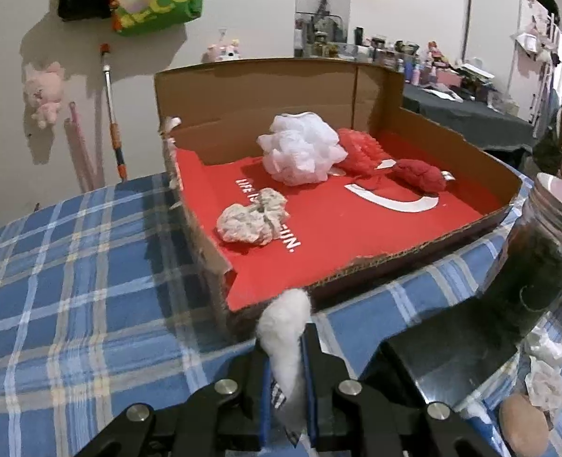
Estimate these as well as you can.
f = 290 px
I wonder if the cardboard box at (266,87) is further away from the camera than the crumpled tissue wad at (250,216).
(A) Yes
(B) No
A

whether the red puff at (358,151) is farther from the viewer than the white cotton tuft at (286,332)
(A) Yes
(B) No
A

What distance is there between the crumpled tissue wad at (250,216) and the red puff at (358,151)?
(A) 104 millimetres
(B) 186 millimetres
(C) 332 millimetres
B

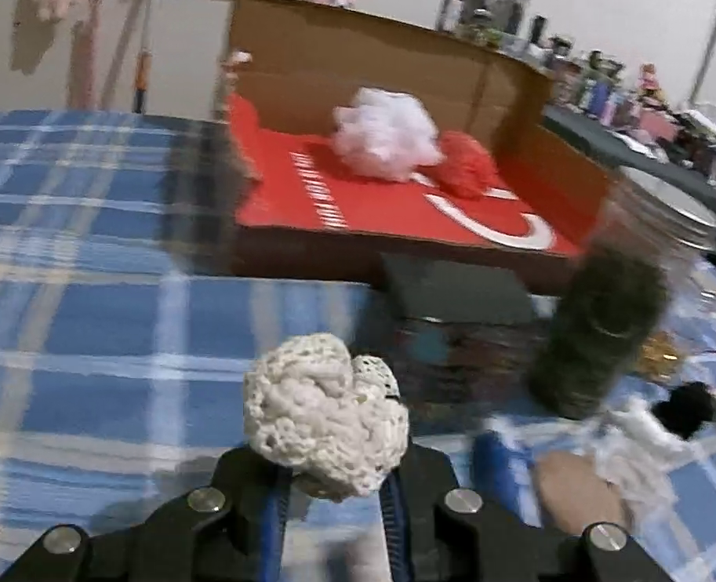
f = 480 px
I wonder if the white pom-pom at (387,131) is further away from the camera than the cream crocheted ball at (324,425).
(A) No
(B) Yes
B

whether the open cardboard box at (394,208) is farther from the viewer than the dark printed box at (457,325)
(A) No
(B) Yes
B

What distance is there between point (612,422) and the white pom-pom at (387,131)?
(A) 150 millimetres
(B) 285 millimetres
B

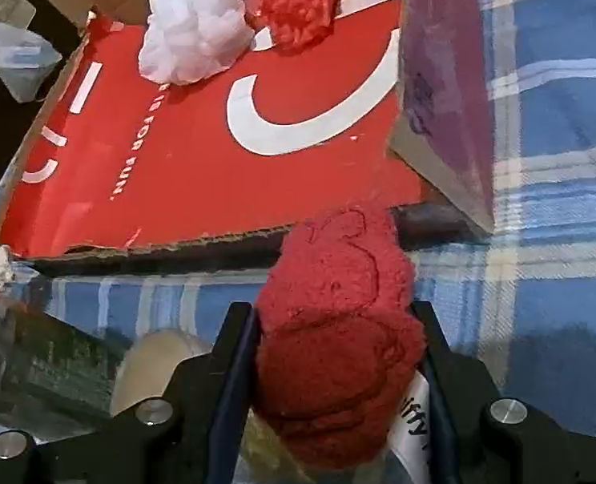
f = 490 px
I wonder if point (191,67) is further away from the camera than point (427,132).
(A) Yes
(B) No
A

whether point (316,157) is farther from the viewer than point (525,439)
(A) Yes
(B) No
A

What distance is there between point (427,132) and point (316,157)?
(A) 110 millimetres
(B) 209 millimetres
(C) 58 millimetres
A

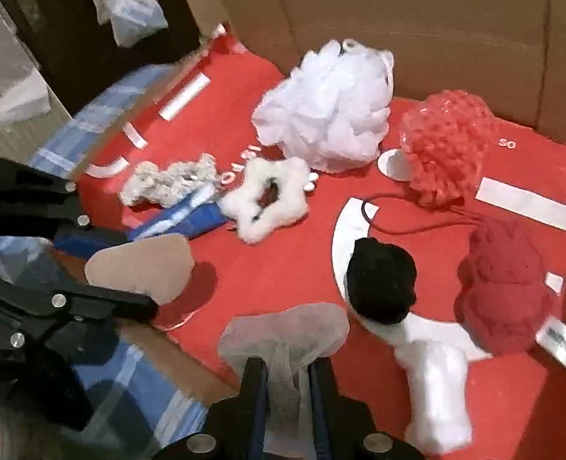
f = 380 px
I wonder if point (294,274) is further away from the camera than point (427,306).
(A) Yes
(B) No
A

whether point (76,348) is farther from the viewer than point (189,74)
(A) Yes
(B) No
B

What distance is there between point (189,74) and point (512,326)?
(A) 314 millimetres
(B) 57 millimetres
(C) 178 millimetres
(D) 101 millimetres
A

